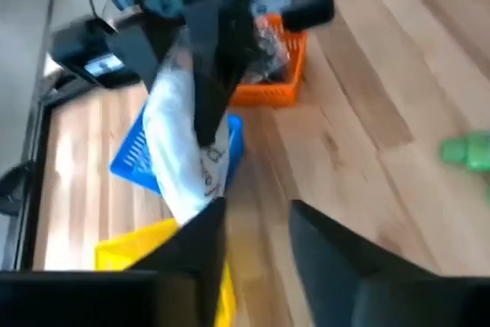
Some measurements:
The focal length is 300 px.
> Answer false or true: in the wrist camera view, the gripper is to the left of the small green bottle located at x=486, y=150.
true
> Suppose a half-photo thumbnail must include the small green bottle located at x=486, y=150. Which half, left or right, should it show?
right
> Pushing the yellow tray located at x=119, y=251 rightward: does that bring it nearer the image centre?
yes
